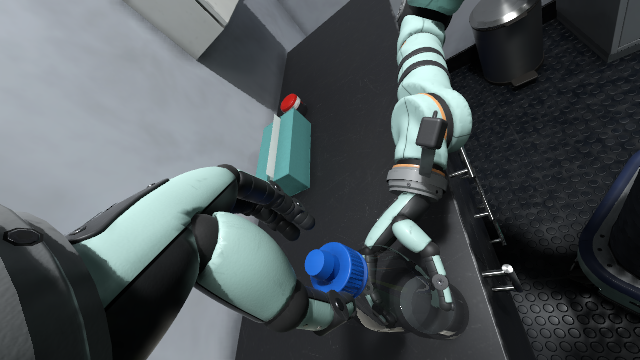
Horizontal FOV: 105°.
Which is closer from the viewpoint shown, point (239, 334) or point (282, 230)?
point (282, 230)

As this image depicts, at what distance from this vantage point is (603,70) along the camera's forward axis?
40.04 inches

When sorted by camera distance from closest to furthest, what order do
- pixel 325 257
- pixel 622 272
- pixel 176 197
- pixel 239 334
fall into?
1. pixel 176 197
2. pixel 325 257
3. pixel 239 334
4. pixel 622 272

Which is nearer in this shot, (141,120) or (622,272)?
(141,120)

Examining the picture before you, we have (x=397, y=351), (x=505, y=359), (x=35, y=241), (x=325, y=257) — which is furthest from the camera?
(x=397, y=351)

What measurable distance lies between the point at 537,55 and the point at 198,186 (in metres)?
1.581

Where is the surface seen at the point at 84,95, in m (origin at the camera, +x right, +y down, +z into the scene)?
(-0.416, -0.149, 0.433)

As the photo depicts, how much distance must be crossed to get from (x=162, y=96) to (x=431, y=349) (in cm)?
67.4

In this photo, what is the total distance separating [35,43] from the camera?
0.403 metres

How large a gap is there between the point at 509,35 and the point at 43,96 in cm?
147.8

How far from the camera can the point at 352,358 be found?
1.111ft

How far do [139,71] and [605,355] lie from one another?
4.655 feet

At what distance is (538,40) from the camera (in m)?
1.079

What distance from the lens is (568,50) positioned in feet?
3.736

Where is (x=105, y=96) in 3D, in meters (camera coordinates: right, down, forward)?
(-0.401, -0.156, 0.459)

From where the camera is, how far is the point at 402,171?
26.6 cm

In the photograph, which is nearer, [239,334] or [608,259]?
[239,334]

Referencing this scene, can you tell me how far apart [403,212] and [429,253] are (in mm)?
47

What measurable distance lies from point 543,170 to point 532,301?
50.8cm

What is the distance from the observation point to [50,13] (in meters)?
0.434

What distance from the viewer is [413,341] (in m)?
0.303

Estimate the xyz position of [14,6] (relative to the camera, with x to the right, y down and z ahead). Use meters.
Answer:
(-0.495, -0.281, 0.398)

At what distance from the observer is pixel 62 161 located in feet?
1.248
